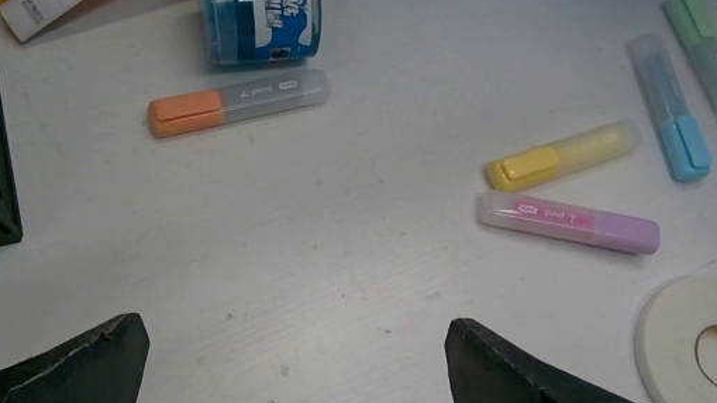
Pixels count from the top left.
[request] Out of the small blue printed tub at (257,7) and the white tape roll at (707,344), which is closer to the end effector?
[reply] The small blue printed tub
